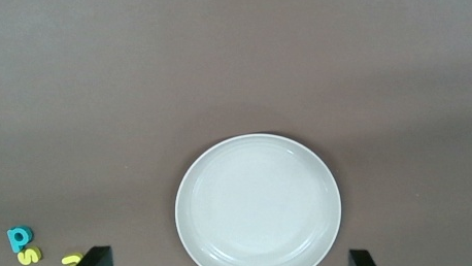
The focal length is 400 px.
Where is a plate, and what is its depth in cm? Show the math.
Position in the image: (259, 201)
Edge pixels: (175, 211), (340, 211)
Apparent size = 340 - 175 = 165 px
Real size ≈ 20.0 cm
Depth = focal length * real size / apparent size = 400 * 20.0 / 165 = 48.5 cm
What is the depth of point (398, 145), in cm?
49.1
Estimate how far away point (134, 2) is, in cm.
45.3
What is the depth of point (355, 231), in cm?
51.0
